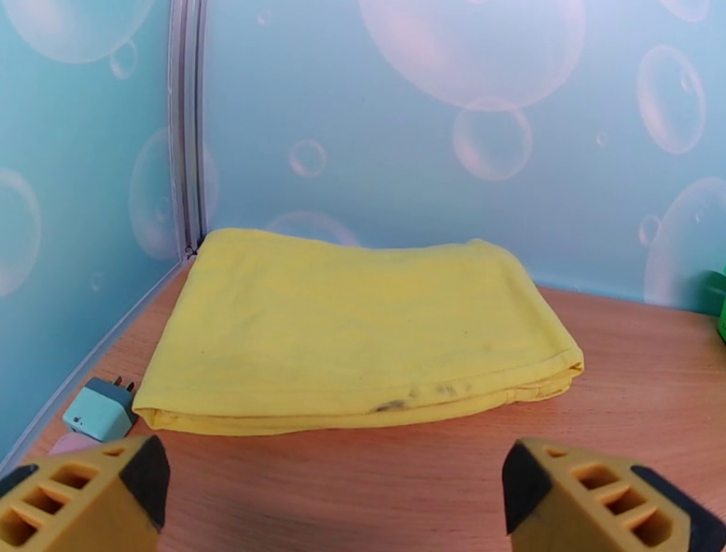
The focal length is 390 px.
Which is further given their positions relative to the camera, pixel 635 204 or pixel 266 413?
pixel 635 204

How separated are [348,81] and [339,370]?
342mm

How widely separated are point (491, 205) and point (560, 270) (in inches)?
5.55

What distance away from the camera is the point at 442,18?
0.380 m

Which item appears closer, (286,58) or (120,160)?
(120,160)

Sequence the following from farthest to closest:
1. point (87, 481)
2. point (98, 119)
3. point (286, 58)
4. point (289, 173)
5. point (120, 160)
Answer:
point (289, 173), point (286, 58), point (120, 160), point (98, 119), point (87, 481)

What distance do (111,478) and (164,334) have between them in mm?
249

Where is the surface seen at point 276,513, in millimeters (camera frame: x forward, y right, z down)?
(192, -48, 138)

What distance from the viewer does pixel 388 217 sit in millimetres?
505

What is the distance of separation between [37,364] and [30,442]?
7.7 cm

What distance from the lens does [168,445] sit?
0.725 feet

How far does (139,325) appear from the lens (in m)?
0.326

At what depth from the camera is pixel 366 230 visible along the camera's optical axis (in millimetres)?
518

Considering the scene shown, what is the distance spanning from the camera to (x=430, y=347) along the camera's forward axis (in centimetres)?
29.3

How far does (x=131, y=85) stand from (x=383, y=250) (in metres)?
0.341

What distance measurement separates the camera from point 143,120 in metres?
0.375

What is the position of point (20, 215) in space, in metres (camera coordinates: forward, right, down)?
(0.224, -0.285, -0.052)

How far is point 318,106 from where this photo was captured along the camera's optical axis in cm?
45.2

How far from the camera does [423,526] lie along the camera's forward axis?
19.0cm

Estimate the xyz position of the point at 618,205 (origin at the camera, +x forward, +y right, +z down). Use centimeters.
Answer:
(44.4, 35.5, -9.6)

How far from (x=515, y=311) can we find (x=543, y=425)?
10.8 cm

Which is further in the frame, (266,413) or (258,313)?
(258,313)

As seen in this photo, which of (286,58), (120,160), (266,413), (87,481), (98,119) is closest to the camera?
(87,481)
